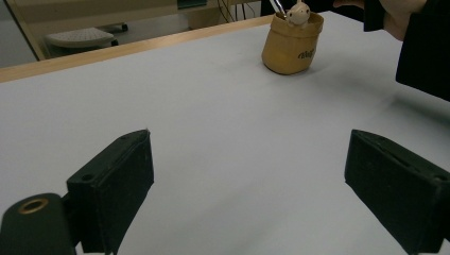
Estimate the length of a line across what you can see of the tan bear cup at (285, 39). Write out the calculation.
True span ≈ 7.4 cm
Opposite edges: (268, 35), (315, 48)
Span in pixels = sqrt((315 - 268)^2 + (48 - 35)^2) = 49 px
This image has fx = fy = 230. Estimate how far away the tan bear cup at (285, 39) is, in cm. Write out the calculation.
Distance from the camera = focal length * true span / span in pixels = 230 * 7.4 / 49 = 34.7 cm
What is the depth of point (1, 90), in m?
0.30
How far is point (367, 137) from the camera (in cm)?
8.5
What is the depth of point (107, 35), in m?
1.72
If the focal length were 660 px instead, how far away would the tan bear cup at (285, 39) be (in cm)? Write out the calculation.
Distance from the camera = focal length * true span / span in pixels = 660 * 7.4 / 49 = 99.7 cm
